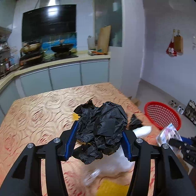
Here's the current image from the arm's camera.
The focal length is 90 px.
Along the camera's viewing axis, point <75, 164> is 18cm out.
Relative to the camera, the table near <37, 117> sits at a depth of 32cm.
Of the stove counter near <61, 58> and the crumpled black plastic bag near <103, 128>, the one farther from the camera is the stove counter.
Depth comparison of the red basket near <163, 116> and the printed packet near <167, 133>: the farther is the red basket.
Between point <68, 153> and point <161, 64>, the nearer to the camera turns out to be point <68, 153>.
Relative to the camera, point <167, 153> sits at a depth of 5cm.
As the crow flies, the printed packet near <167, 133> to the red basket near <163, 116> is 33cm.
